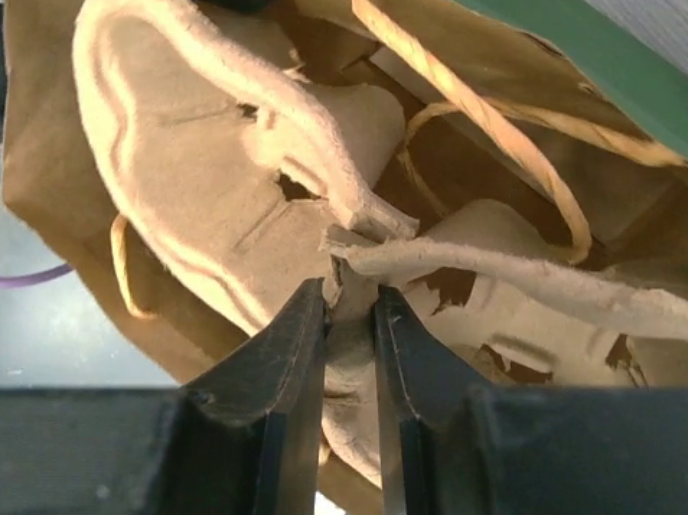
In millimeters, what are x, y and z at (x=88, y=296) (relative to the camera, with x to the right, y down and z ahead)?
(-232, 35, 522)

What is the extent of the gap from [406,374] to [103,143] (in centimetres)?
12.3

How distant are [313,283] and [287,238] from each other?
48mm

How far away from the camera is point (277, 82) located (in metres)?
0.12

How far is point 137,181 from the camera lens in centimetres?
17.0

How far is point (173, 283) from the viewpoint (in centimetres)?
19.6

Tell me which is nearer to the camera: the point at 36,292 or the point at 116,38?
the point at 116,38

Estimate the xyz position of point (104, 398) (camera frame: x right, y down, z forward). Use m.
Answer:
(-0.014, 0.008, 0.035)

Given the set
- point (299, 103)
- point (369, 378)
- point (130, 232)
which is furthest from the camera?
point (130, 232)

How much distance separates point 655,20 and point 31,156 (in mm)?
346

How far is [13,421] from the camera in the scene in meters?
0.03

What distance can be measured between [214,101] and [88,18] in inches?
1.50

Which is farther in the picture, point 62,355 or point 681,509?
point 62,355

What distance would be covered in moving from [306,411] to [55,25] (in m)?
0.15

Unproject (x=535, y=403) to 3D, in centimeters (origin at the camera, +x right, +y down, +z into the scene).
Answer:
(1.1, 0.9, 3.4)

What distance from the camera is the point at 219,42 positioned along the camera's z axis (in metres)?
0.12

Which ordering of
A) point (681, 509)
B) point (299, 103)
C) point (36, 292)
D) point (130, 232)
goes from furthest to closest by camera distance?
point (36, 292) > point (130, 232) > point (299, 103) > point (681, 509)

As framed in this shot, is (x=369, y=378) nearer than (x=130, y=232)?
Yes

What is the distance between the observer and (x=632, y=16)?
1.097ft

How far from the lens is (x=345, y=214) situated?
12.7 cm

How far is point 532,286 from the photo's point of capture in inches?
4.03

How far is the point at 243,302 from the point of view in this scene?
0.18 metres

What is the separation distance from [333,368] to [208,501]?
0.298 ft
